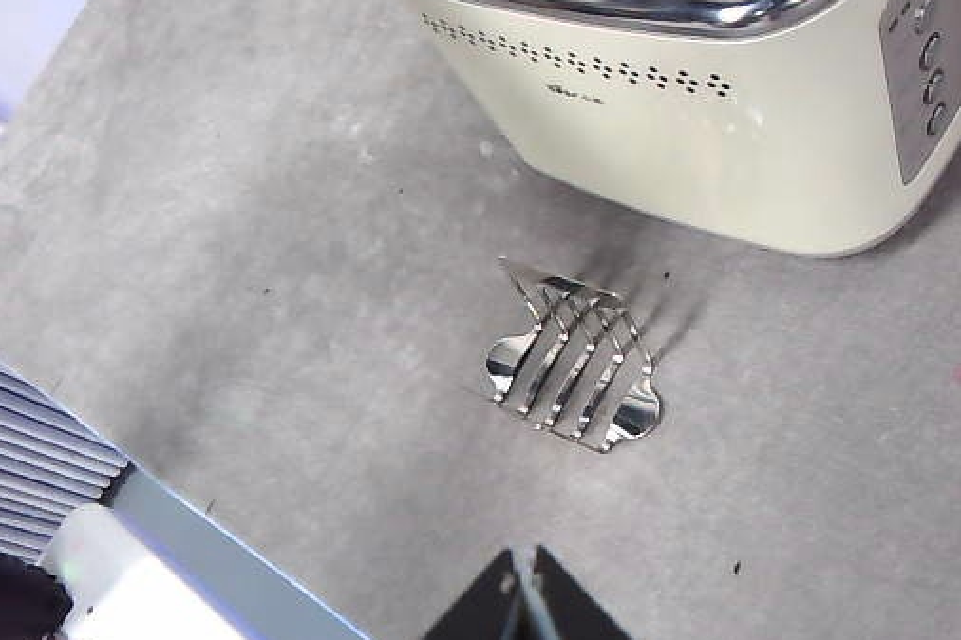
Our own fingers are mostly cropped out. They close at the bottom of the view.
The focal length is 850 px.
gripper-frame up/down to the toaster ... up by 5.3 centimetres
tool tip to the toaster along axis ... 24.7 centimetres
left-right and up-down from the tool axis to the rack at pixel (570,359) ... right by 2.6 centimetres, then down by 7.7 centimetres
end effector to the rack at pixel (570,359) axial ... 35.0 centimetres
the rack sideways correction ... right by 2.6 centimetres
